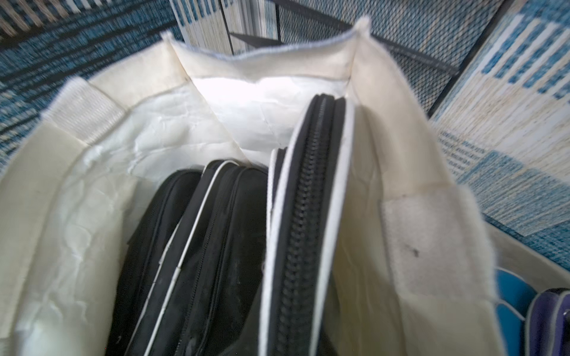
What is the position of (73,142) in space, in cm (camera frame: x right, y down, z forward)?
(-16.4, -2.5, 15.8)

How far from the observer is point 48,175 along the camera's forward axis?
0.145 m

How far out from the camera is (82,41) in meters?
0.292

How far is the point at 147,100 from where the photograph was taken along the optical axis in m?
0.171

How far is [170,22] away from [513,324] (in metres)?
0.625

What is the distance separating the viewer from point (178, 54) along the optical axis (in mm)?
150

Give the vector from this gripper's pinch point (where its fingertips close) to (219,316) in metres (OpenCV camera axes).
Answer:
(-0.058, 0.070, 0.090)

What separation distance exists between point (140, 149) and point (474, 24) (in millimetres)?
391

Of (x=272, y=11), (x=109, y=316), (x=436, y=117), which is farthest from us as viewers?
(x=272, y=11)

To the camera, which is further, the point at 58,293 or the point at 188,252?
the point at 188,252

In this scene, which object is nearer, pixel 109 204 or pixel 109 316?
pixel 109 316

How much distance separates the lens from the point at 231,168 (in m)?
0.248

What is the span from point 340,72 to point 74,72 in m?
0.406

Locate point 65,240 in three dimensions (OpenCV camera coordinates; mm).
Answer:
(-154, 43, 143)

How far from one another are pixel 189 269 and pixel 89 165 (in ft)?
0.392

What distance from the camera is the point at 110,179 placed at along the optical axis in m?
0.188

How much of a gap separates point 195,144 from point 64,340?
172mm

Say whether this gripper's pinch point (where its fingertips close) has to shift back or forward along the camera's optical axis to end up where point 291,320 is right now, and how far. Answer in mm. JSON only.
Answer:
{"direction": "back", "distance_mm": 42}

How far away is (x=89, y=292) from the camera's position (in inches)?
5.61

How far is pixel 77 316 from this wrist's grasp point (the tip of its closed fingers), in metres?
0.145

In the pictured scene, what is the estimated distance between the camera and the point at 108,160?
0.599 ft

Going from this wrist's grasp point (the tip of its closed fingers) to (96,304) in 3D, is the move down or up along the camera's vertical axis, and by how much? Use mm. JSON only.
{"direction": "down", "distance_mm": 36}

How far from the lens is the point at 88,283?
14.4 cm

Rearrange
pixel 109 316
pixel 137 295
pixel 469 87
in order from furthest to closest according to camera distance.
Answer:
1. pixel 469 87
2. pixel 137 295
3. pixel 109 316

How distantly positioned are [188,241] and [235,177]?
8.0 centimetres

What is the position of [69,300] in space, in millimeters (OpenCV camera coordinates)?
(-140, 76, 131)

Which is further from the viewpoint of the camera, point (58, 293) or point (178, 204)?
point (178, 204)
